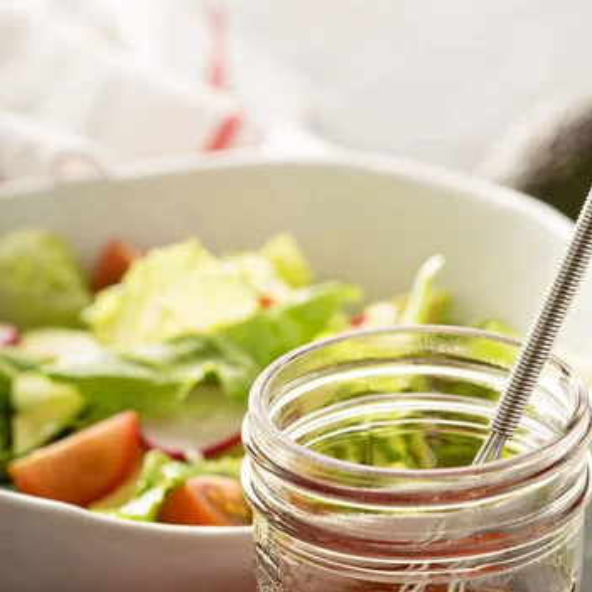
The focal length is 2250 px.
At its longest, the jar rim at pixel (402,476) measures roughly 70 mm.
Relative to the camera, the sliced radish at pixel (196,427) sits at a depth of 599 mm.
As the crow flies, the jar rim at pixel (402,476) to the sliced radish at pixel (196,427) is 166 mm.
